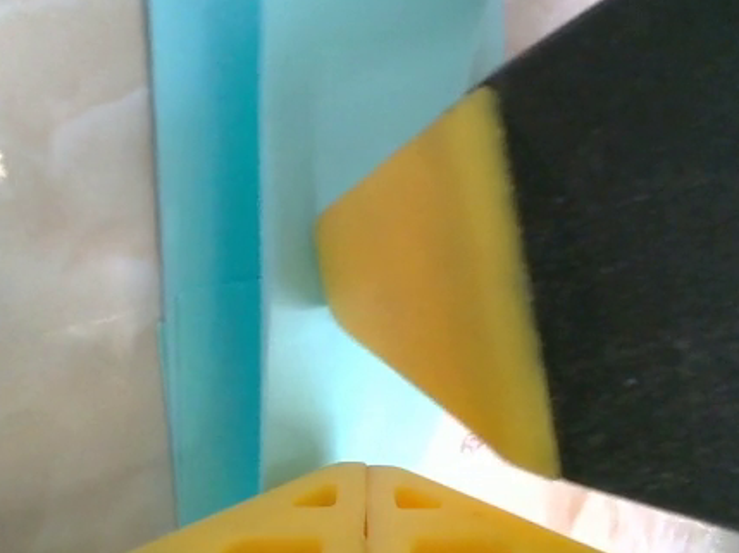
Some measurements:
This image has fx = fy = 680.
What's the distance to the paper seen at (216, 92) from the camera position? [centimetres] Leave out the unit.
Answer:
9.5
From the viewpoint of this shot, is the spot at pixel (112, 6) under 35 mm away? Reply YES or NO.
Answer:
NO
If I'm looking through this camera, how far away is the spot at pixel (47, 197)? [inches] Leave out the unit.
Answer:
3.1
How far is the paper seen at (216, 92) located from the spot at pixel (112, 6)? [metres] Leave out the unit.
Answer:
0.018
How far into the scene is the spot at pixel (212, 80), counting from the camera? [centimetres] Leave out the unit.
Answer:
9.5
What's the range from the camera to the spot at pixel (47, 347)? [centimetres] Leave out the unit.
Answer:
8.1
